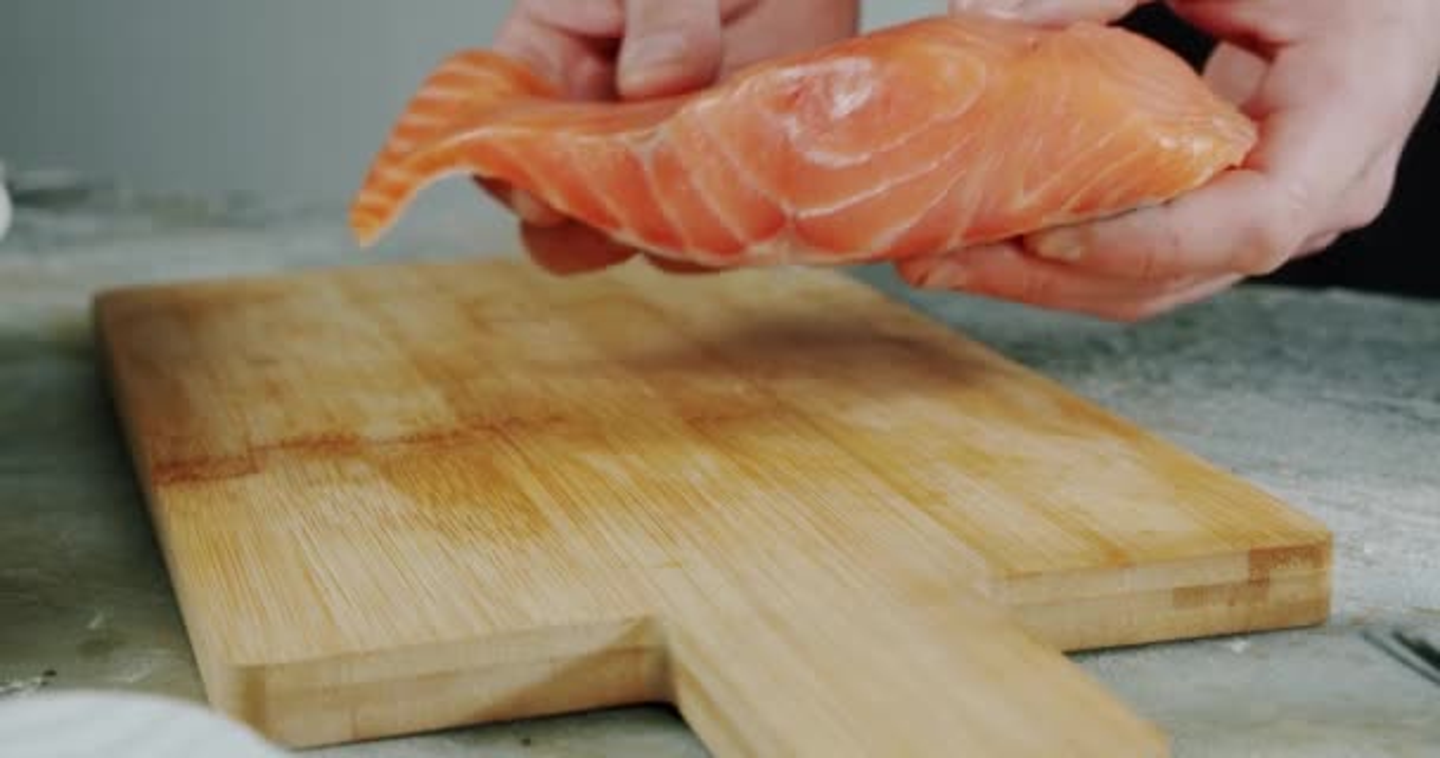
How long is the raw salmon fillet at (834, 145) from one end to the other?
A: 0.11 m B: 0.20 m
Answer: B
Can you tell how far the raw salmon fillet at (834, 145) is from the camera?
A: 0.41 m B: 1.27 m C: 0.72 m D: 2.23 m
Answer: C
